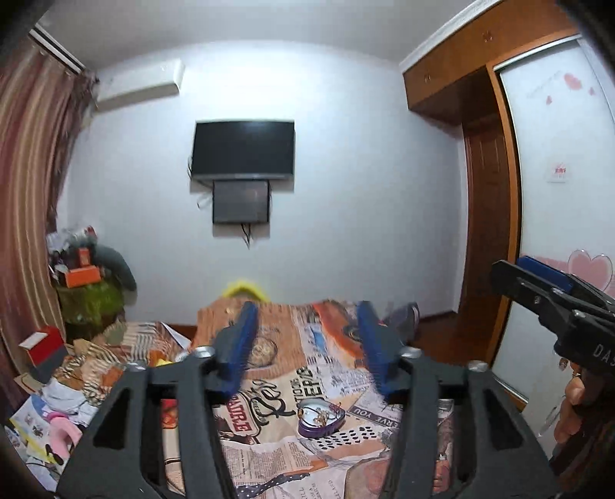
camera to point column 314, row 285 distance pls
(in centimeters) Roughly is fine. 178
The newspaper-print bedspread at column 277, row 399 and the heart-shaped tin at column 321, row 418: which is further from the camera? newspaper-print bedspread
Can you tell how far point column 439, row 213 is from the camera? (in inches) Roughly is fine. 77
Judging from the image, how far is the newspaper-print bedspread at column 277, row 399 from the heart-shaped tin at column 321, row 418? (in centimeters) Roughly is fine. 13
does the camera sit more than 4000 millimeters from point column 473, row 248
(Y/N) N
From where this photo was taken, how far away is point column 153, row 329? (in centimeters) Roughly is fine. 97
